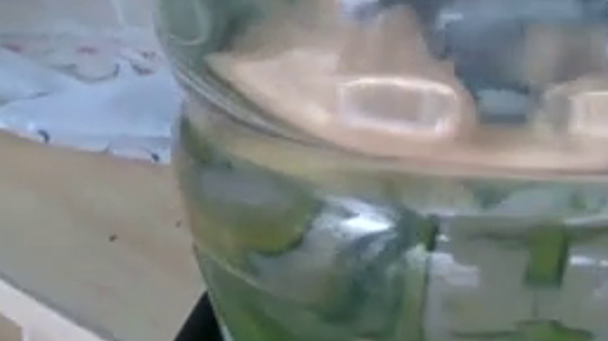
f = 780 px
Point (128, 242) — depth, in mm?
383mm

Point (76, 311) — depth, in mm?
340mm

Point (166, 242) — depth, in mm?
387mm

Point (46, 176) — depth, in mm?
420mm

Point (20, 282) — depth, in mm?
351mm

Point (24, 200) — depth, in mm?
403mm

